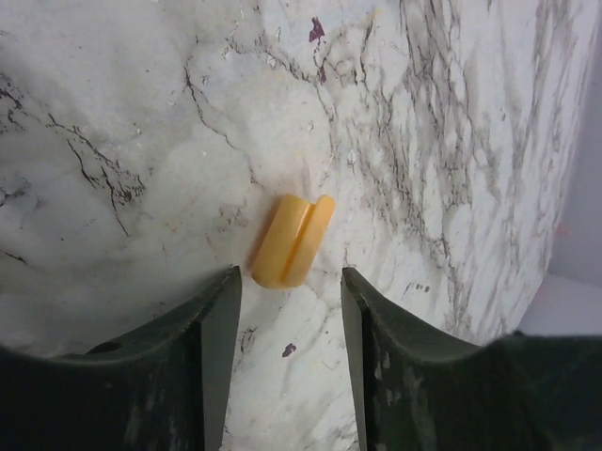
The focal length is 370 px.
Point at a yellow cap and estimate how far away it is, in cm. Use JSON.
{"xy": [289, 246], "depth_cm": 14.9}
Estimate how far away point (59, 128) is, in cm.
9.7
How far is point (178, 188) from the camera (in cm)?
12.6
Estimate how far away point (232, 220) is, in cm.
14.6
